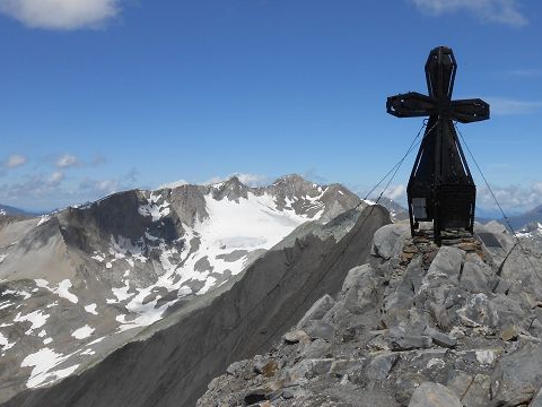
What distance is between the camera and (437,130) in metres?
20.9

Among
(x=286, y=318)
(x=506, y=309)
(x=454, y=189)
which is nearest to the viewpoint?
(x=506, y=309)

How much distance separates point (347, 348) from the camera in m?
16.1

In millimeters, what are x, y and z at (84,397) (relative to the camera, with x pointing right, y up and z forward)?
(-26677, -27672, 75033)

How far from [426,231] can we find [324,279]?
32355mm

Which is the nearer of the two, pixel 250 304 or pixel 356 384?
pixel 356 384

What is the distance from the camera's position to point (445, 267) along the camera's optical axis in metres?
18.4

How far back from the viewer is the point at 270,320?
176ft

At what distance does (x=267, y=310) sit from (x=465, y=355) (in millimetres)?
46790

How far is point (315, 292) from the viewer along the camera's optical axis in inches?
2023

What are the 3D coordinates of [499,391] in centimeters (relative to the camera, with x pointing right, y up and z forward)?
(485, -400, 1160)

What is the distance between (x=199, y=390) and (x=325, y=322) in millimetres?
38470

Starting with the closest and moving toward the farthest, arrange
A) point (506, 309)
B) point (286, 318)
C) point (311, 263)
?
point (506, 309) → point (286, 318) → point (311, 263)

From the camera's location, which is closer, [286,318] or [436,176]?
[436,176]

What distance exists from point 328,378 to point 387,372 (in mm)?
1672

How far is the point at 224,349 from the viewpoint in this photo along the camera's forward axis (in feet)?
191

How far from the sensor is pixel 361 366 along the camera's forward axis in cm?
1382

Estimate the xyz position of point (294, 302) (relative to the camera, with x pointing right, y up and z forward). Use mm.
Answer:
(2339, -10055, 54459)

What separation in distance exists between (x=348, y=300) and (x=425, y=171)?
590 cm

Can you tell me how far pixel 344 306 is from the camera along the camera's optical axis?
64.2ft

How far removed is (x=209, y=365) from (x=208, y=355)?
12.2 ft

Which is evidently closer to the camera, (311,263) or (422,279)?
(422,279)

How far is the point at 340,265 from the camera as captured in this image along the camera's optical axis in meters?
54.2
